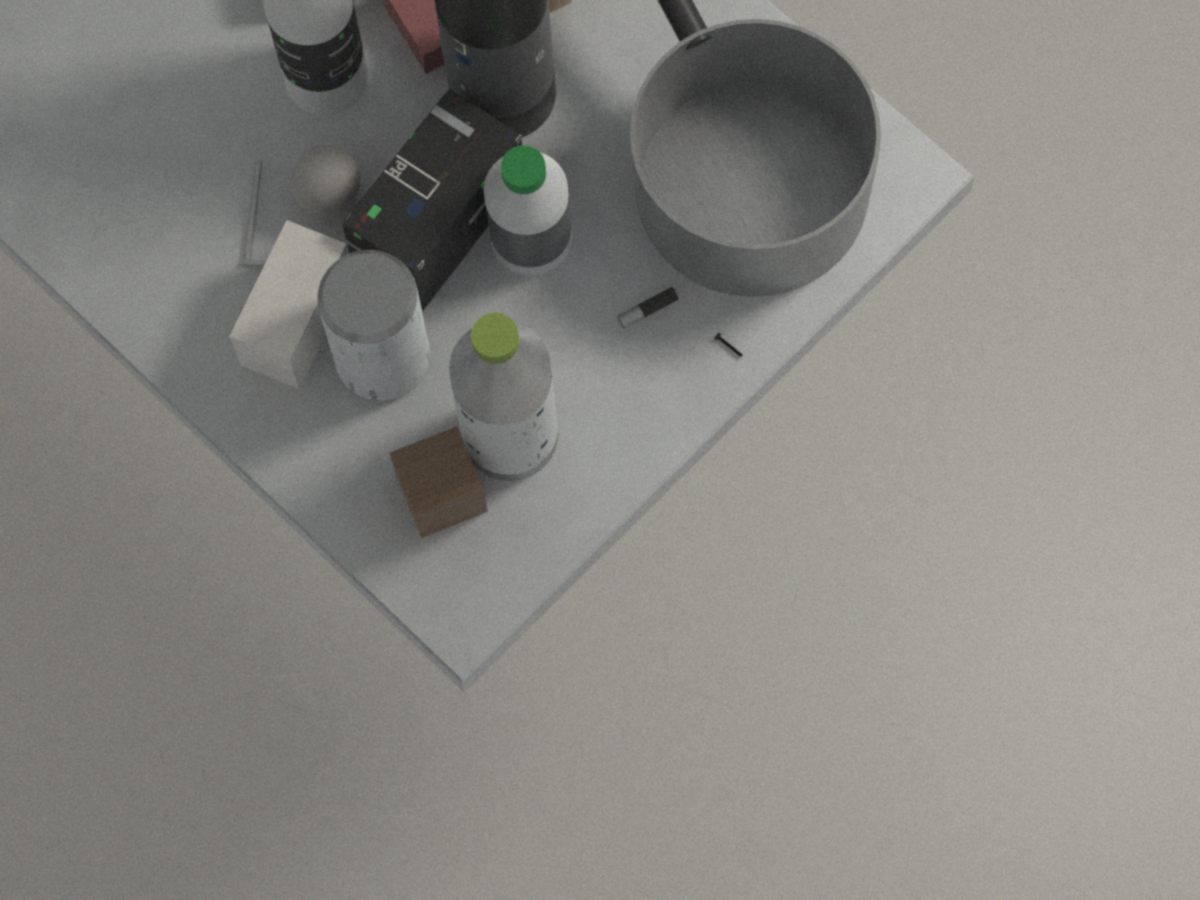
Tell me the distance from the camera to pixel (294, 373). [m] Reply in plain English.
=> Judging by eye, pixel (294, 373) is 2.19 m from the camera.
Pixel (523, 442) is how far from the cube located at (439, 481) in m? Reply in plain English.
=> The straight-line distance between the cube located at (439, 481) and pixel (523, 442) is 0.07 m.
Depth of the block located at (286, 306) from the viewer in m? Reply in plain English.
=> Judging by eye, the block located at (286, 306) is 2.18 m from the camera.
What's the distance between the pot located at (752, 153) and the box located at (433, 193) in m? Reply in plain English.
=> The real-world distance between the pot located at (752, 153) and the box located at (433, 193) is approximately 0.24 m.
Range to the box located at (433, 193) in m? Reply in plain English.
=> The camera sees the box located at (433, 193) at a depth of 2.19 m.
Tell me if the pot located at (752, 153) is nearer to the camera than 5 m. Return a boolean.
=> true
